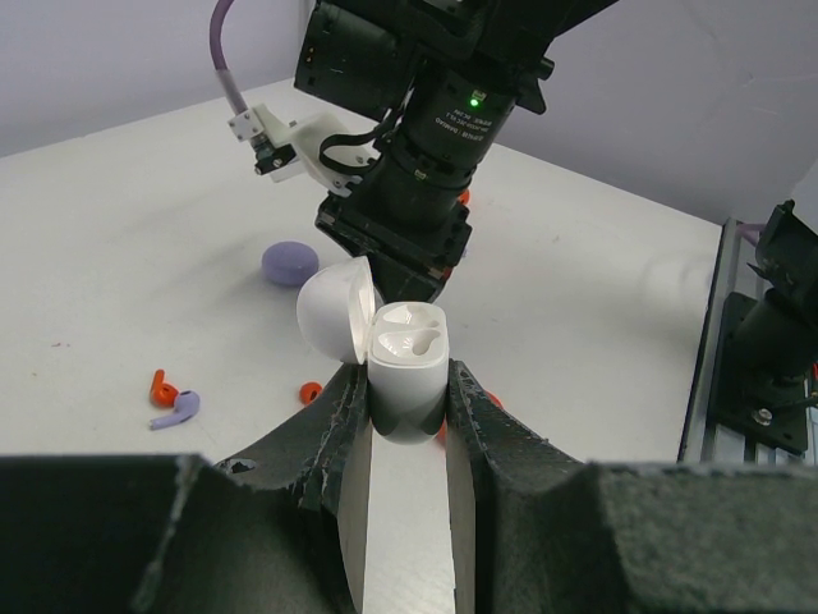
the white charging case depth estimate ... 5 inches.
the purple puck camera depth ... 17 inches.
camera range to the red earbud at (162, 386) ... 13 inches.
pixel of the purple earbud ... (177, 409)
